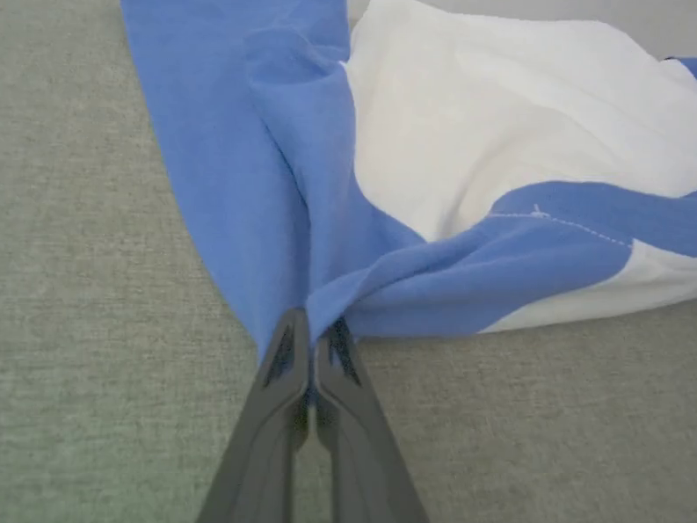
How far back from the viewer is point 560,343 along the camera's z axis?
6.82 inches

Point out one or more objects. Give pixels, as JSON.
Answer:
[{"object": "garment", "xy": [541, 128]}]

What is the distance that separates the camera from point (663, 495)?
0.144 meters

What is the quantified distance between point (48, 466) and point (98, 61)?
189 mm

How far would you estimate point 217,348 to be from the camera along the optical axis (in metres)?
0.131

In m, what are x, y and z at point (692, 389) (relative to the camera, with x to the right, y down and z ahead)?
(0.142, 0.053, 0.177)

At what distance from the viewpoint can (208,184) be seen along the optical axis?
0.161 m

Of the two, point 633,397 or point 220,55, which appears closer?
point 633,397

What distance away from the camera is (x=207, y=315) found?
137mm

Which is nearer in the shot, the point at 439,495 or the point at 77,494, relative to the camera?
the point at 77,494

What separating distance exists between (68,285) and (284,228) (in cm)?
7.0

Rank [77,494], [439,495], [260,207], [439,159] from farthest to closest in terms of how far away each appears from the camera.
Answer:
[439,159] → [260,207] → [439,495] → [77,494]

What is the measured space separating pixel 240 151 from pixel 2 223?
0.280 feet

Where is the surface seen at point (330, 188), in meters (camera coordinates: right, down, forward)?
(-0.006, -0.024, 0.145)

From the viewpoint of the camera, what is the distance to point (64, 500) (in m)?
0.095

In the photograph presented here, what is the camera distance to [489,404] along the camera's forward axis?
5.78 inches

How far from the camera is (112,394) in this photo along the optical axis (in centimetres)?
11.4

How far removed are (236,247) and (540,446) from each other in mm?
121
